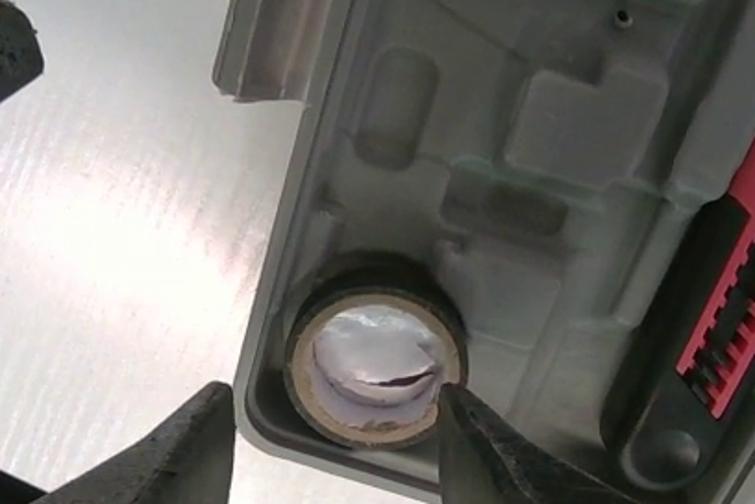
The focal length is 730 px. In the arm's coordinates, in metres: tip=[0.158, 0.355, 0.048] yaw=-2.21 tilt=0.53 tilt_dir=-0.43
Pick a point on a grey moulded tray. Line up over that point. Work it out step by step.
Grey moulded tray: pixel (532, 60)
Where the gripper would land: (344, 355)
Gap right in the image: about 0.037 m
Gap up in the image: about 0.065 m
Image right, in the arm's axes = (cos(yaw), sin(yaw)) = (cos(-2.21), sin(-2.21)) = (-0.597, -0.803)
Image up, in the arm's axes = (-sin(yaw), cos(yaw)) = (0.803, -0.597)
Move = gap right * image right + gap up * image up = 0.037 * (-0.597, -0.803) + 0.065 * (0.803, -0.597) = (0.030, -0.069) m
Goal = tip + move = (0.158, 0.355) + (0.030, -0.069) = (0.188, 0.286) m
Distance to move = sqrt(0.030^2 + (-0.069)^2) = 0.075 m
Lined up already (within 0.02 m)? 0.075 >= 0.02, so no
